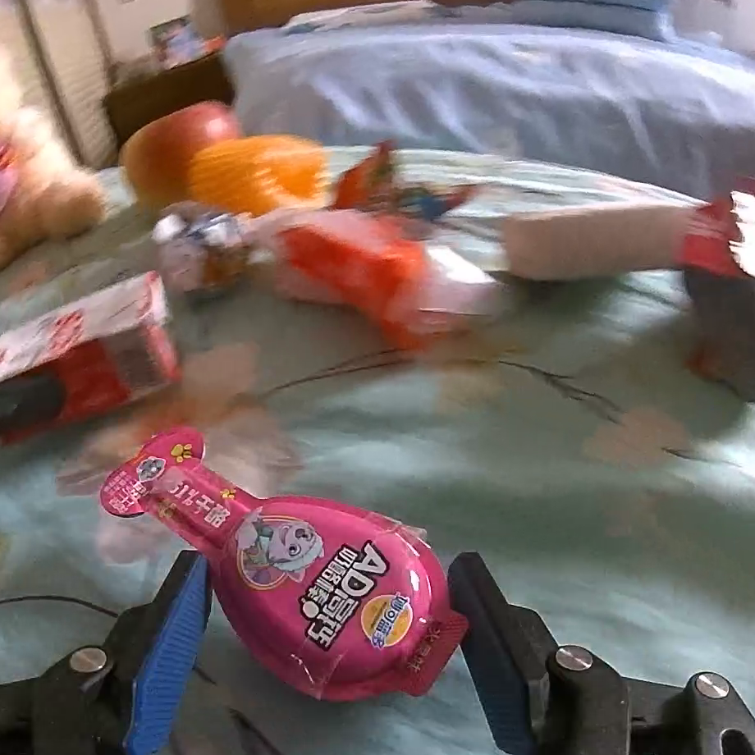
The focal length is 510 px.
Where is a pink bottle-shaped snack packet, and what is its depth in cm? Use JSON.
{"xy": [316, 588], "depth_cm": 10.3}
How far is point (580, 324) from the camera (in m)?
0.18
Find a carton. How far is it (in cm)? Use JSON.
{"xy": [93, 352], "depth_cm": 17.2}
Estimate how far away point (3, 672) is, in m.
0.13
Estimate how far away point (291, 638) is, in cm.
9.8
